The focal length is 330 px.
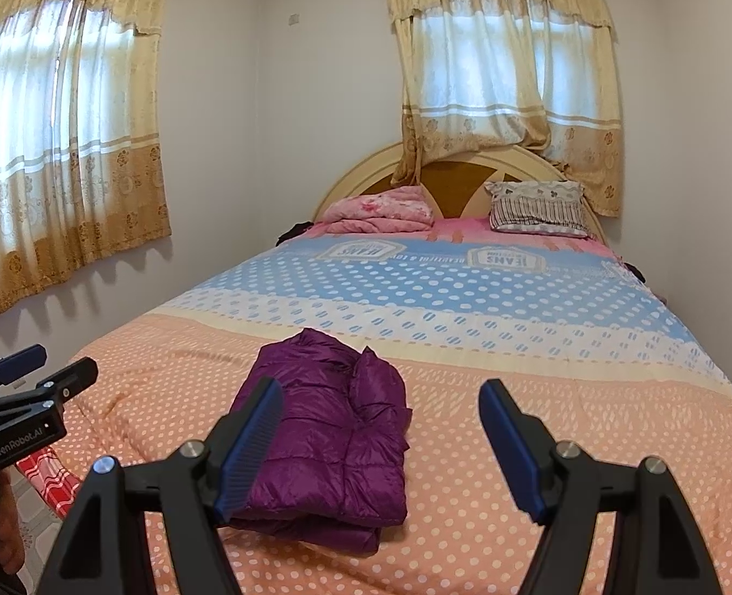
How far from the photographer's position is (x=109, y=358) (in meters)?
0.60

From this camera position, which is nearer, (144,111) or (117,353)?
(117,353)

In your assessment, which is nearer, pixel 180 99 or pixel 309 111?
pixel 180 99

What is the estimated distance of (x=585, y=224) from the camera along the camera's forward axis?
144.9 cm

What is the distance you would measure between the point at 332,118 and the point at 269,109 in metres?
0.55

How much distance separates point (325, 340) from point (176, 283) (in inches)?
66.47

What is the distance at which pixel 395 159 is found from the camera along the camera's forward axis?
1905 mm

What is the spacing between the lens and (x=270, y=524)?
0.886 ft

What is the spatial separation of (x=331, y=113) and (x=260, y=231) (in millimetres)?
1024

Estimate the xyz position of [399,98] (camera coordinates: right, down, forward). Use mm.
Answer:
(193, -1221, 1770)

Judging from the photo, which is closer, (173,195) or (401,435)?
(401,435)

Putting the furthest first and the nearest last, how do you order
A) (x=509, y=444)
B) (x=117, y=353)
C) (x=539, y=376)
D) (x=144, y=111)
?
(x=144, y=111)
(x=117, y=353)
(x=539, y=376)
(x=509, y=444)

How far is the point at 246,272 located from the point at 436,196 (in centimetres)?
124.7

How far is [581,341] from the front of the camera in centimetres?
58.9

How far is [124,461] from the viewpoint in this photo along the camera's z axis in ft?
1.23

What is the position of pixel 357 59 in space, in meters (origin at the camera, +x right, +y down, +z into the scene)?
(-0.070, -1.547, 1.764)

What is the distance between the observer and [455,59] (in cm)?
150.8

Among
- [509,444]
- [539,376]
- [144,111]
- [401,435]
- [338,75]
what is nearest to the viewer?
[509,444]

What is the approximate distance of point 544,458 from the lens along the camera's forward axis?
70mm

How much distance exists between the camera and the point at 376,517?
0.864ft

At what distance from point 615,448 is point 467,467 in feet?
0.70

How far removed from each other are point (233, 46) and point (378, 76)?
3.582 ft

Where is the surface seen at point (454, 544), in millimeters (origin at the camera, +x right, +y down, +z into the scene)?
(86, 248, 257)
